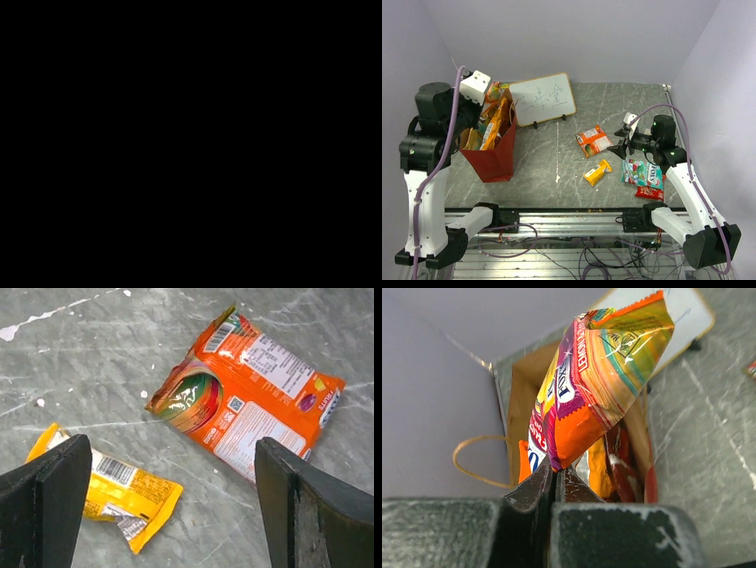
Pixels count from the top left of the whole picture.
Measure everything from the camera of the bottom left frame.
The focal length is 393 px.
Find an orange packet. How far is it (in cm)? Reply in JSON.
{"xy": [250, 394], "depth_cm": 34.7}
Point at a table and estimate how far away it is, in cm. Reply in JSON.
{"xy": [172, 454], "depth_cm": 35.8}
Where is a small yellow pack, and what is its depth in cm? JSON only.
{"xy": [115, 488], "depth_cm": 32.1}
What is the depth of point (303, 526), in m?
0.093
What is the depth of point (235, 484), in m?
0.355
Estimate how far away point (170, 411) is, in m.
0.352
